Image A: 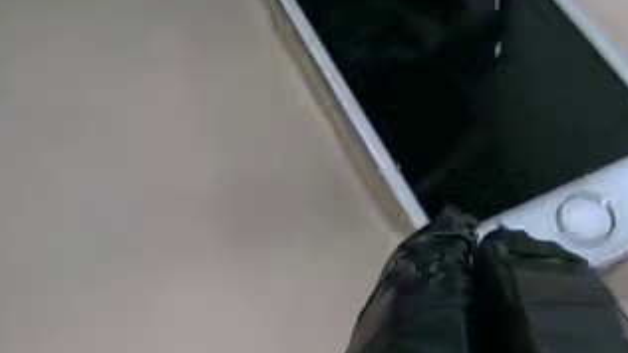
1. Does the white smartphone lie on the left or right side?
right
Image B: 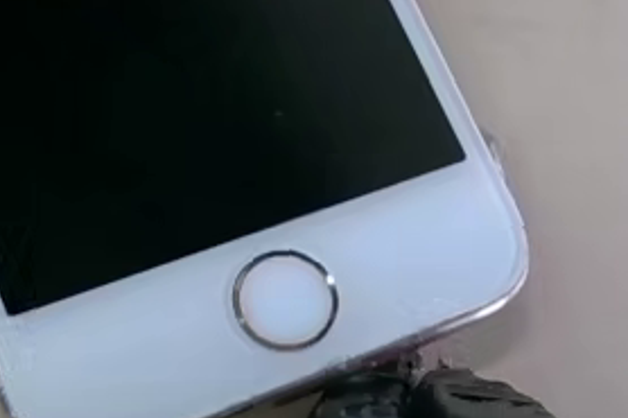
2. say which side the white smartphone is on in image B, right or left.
left
